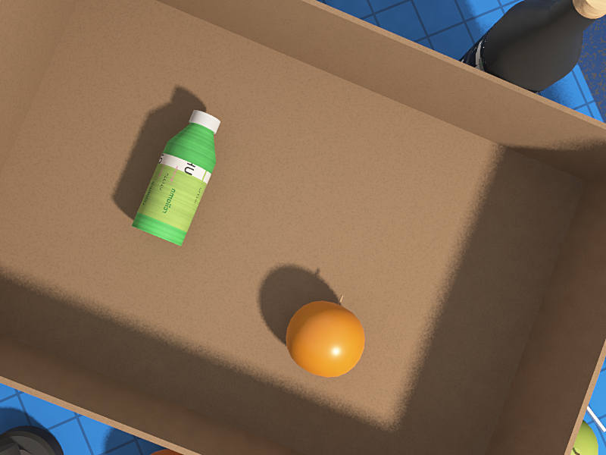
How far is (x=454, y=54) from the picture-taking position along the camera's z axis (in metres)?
0.831

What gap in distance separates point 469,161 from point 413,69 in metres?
0.161

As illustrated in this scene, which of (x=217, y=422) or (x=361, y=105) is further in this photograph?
(x=361, y=105)

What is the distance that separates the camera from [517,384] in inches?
31.14

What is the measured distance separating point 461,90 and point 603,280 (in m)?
0.222

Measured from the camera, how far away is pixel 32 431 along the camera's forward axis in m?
0.748

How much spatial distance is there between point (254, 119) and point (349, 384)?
0.995 ft

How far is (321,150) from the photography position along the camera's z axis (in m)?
0.810

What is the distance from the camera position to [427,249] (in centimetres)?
81.2

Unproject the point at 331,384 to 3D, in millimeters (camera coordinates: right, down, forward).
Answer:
(30, 168, 794)

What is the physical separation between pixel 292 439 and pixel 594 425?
332 mm

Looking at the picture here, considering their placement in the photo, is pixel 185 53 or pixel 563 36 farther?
pixel 185 53

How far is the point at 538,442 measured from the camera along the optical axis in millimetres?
693

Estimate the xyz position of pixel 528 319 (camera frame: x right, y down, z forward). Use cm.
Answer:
(24.7, 10.1, 81.5)

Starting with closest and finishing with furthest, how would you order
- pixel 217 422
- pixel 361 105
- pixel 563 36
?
pixel 563 36 < pixel 217 422 < pixel 361 105

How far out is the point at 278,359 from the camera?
0.792 meters

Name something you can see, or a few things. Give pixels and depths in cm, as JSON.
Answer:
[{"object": "bottle", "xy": [179, 180], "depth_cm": 73.8}]

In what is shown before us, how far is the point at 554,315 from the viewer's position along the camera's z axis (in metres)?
0.770
